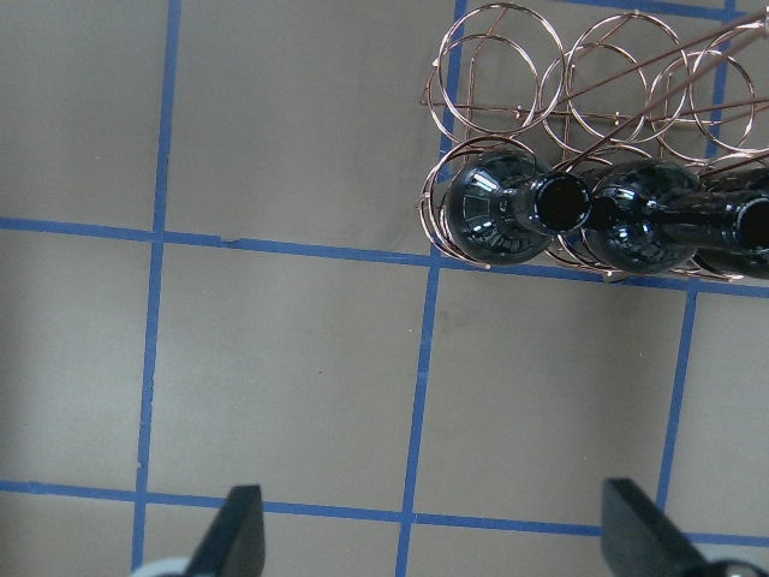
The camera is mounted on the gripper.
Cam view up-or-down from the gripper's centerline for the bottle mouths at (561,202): Up.
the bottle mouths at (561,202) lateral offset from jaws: 6.4 cm to the right.
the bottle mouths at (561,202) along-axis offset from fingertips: 9.1 cm.
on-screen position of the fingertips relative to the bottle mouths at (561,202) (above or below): Below.
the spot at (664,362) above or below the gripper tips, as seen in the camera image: Above.
